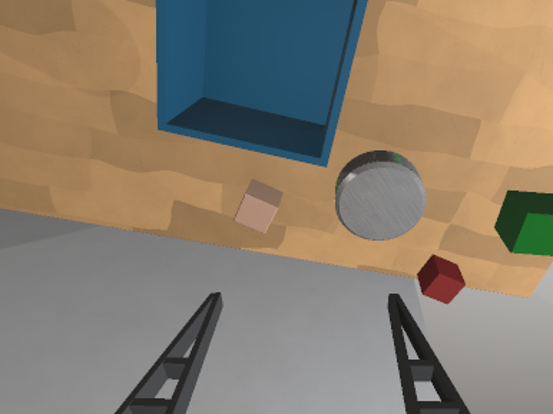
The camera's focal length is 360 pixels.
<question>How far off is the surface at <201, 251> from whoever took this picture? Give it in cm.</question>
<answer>87.0 cm.</answer>
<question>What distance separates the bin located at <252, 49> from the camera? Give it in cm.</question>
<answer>30.7 cm.</answer>
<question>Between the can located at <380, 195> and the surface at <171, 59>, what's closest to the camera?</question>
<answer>The surface at <171, 59>.</answer>
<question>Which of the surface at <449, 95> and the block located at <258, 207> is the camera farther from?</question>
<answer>The block located at <258, 207>.</answer>
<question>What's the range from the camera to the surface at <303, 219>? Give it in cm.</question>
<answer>38.8 cm.</answer>
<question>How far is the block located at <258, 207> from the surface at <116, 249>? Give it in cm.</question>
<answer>60.1 cm.</answer>
